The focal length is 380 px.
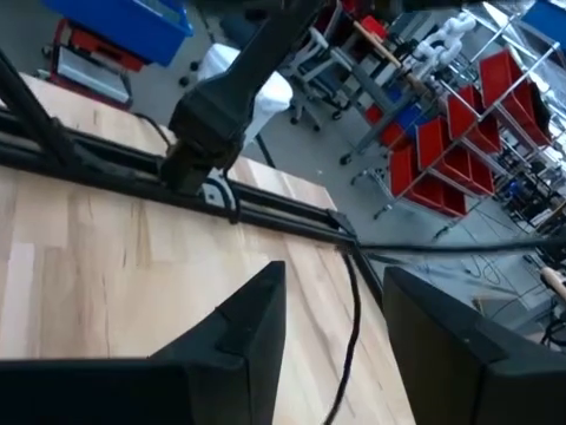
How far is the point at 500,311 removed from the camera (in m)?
3.279

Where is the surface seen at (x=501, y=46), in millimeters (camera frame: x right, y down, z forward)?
(1671, -1265, 2814)

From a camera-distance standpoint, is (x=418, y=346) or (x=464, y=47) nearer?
(x=418, y=346)

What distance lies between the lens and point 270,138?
2942 millimetres

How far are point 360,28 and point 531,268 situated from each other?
3.864 m

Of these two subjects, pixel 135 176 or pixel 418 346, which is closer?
pixel 418 346

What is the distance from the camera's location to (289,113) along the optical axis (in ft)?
11.653

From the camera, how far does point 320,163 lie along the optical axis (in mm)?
3210

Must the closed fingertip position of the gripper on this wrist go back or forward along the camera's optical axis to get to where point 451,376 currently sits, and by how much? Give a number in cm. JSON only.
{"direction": "back", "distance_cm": 4.2}

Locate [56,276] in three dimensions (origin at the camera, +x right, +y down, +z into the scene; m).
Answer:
(-0.203, 0.058, 0.349)

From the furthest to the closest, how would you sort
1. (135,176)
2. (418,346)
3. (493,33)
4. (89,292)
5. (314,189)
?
1. (493,33)
2. (314,189)
3. (135,176)
4. (89,292)
5. (418,346)

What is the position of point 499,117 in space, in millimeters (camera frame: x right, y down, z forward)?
(1654, -726, 2822)

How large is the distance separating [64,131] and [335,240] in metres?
0.466

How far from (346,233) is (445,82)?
2.791 meters

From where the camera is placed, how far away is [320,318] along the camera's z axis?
53.7 centimetres

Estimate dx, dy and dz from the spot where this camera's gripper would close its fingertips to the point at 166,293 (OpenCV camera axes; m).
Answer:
(-0.138, 0.067, 0.301)

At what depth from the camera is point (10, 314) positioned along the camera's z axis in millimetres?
306

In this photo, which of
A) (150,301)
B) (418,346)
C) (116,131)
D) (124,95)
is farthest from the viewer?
(124,95)

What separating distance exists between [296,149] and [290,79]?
2.795 feet

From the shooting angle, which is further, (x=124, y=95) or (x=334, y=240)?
(x=124, y=95)

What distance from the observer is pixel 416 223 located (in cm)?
372.3

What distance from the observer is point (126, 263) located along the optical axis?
405mm

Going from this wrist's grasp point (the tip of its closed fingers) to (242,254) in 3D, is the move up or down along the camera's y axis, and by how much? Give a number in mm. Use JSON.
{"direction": "down", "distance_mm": 39}

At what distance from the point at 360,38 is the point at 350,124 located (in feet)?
2.992

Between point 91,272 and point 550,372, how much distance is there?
39.6 cm

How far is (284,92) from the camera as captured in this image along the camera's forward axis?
174.7 centimetres

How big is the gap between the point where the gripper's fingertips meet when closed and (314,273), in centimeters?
50.6
